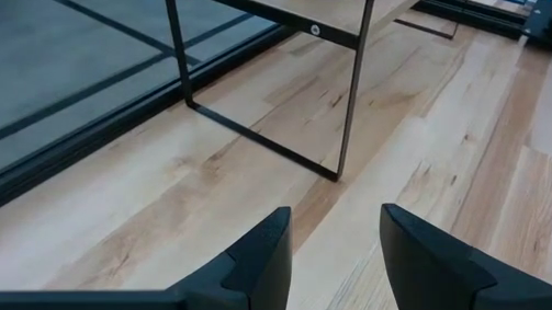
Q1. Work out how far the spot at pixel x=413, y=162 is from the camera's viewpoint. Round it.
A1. 0.36 m.

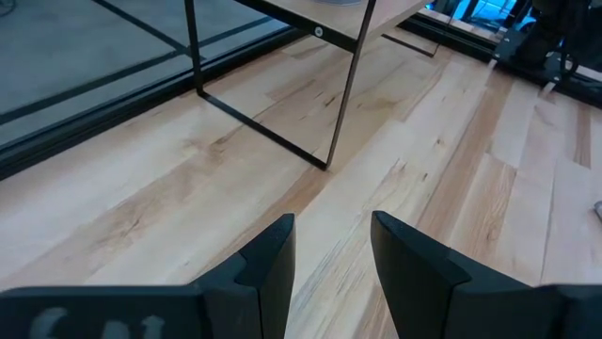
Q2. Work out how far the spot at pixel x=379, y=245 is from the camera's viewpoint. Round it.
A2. 0.10 m.

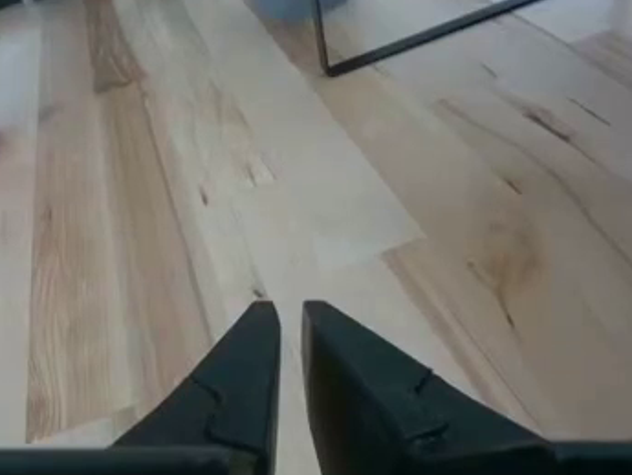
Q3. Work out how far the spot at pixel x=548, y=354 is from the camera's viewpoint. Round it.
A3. 0.21 m.

